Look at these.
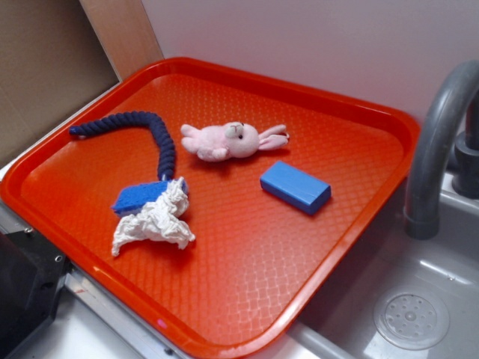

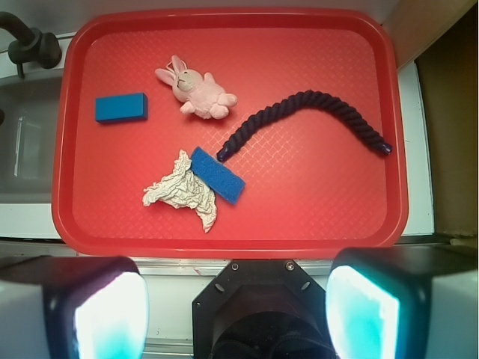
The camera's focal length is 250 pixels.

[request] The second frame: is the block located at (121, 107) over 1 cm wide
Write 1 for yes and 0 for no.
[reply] 1
